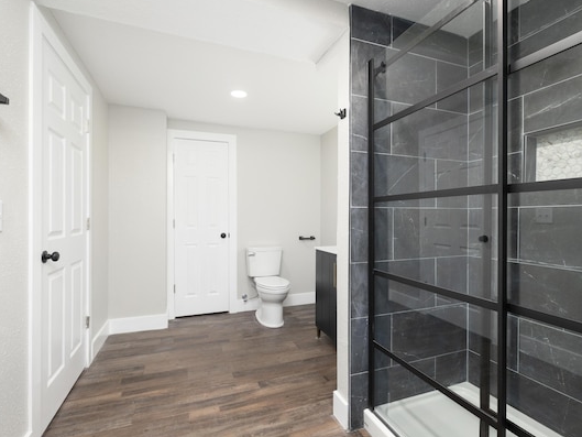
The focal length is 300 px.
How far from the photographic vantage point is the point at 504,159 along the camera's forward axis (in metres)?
1.02

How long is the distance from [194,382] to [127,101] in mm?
2553

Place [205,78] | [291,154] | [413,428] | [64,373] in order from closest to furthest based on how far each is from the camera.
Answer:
[413,428], [64,373], [205,78], [291,154]

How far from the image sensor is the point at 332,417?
1752 mm

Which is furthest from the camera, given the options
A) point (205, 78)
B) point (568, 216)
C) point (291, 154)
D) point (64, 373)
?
point (291, 154)

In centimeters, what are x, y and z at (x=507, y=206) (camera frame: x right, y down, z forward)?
(76, -4, 102)

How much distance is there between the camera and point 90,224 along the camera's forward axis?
7.91 ft

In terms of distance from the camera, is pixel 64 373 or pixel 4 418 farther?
pixel 64 373

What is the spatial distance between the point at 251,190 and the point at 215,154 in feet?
1.99

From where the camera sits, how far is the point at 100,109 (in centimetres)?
271

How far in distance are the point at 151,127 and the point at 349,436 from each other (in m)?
3.12

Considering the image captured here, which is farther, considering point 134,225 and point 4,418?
point 134,225

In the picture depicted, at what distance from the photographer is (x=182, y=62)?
7.22ft

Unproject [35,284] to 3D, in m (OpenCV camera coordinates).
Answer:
(-1.24, 0.32, 1.51)

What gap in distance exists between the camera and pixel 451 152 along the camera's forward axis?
55.5 inches

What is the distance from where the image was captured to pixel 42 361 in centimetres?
160

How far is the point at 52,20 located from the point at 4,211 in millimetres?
1145

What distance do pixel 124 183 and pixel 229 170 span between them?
3.71ft

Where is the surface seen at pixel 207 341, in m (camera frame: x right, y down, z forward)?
(-0.77, 1.15, 2.83)

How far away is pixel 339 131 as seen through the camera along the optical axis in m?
1.77

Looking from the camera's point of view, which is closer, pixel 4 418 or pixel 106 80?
pixel 4 418

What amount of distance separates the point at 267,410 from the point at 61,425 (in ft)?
3.74

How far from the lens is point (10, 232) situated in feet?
4.38
